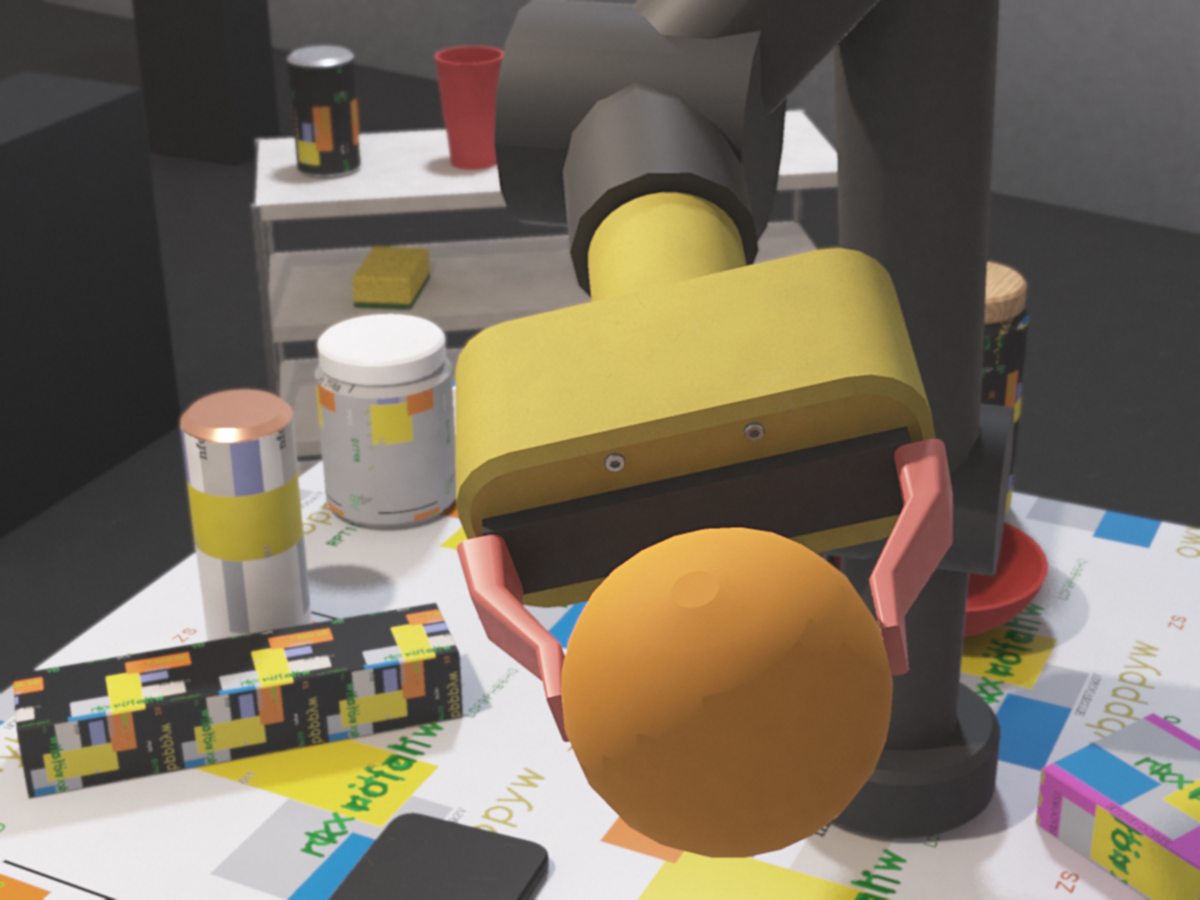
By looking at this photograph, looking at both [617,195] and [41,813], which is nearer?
[617,195]

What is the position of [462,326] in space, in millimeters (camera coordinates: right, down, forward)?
(-142, -127, 1960)

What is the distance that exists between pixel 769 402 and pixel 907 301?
0.248m

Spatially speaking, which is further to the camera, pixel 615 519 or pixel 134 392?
pixel 134 392

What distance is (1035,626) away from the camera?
97.8 centimetres

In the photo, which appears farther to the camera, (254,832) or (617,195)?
(254,832)

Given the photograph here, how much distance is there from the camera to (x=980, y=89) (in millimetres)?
623

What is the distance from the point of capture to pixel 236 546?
912 millimetres

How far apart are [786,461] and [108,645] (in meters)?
0.604

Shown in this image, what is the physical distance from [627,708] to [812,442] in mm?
98

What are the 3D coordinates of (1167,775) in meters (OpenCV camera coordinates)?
(0.242, 0.139, 0.811)

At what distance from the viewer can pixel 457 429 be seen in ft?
1.584

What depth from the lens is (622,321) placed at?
48.3 cm

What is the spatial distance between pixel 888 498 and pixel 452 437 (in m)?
0.641

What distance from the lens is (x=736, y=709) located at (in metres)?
0.381

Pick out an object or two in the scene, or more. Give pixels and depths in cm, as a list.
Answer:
- box (234, 698): 86.7 cm
- jar (386, 420): 104.4 cm

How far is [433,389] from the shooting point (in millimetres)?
1051

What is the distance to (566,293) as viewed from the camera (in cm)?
200.4
